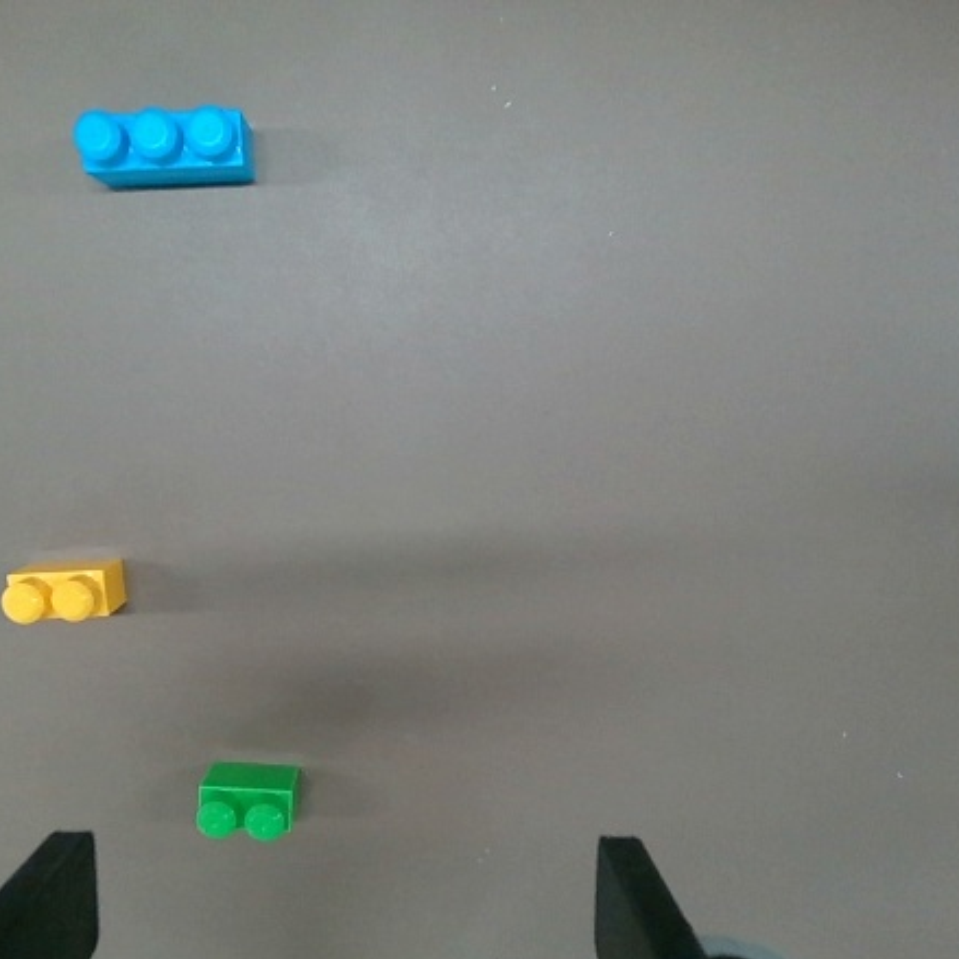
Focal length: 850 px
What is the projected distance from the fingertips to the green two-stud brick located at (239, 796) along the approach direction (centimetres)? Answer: 38.5
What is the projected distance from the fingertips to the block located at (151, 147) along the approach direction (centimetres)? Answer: 33.9
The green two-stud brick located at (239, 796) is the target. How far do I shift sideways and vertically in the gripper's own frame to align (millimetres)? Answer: left: 100, down: 146
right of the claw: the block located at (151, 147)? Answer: no
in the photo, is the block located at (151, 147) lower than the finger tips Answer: no
